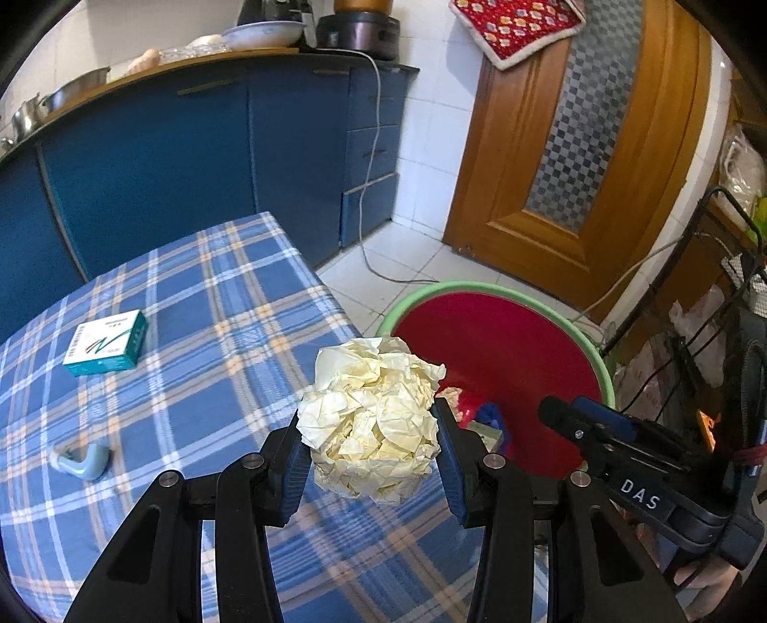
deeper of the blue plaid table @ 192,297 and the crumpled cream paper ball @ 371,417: the blue plaid table
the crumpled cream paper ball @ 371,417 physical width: 4.8 centimeters
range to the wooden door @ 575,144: 71.6 centimeters
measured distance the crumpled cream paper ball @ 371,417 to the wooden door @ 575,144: 115.7 centimeters
